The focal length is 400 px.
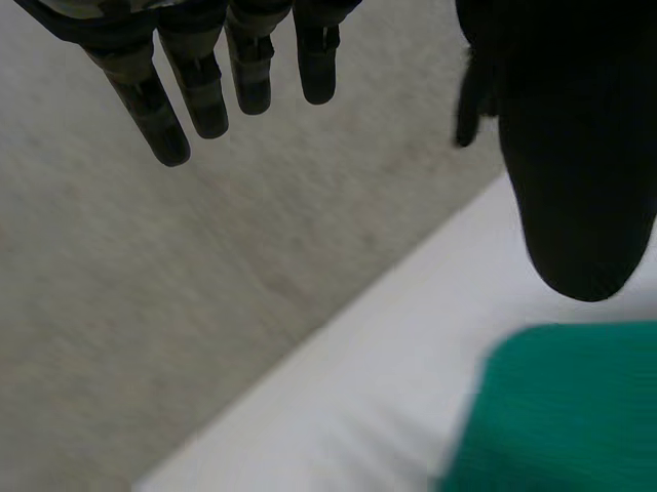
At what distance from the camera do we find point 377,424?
0.358m

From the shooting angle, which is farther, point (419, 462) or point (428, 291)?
point (428, 291)

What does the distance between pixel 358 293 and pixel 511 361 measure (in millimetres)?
488

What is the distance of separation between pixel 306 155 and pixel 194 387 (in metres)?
0.427

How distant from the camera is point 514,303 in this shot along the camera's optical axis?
1.286 feet

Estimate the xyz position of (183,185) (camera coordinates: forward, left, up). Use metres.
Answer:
(0.636, 0.231, 0.102)

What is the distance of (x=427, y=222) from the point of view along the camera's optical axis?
2.606 feet

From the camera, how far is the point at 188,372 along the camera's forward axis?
622 millimetres

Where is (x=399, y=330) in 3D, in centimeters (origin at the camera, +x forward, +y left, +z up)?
(49.7, -8.6, -10.0)

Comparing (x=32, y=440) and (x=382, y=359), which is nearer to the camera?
(x=382, y=359)

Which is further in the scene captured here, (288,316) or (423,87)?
(423,87)

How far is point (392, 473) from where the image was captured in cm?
29.7

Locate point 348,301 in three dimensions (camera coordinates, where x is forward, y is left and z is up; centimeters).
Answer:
(72.4, -3.4, -9.4)

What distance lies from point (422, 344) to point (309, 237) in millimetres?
329

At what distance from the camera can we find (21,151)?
56.1 centimetres

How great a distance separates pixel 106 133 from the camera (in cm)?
60.1

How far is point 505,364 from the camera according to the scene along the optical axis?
24.9cm

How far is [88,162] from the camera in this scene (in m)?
0.590

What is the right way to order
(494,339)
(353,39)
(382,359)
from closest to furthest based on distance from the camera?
(494,339), (382,359), (353,39)

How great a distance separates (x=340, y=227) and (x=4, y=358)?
20.86 inches

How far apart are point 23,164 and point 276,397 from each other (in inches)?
19.00

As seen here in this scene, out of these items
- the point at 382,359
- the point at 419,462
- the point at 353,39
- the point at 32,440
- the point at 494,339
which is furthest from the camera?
the point at 353,39

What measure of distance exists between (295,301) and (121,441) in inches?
12.93
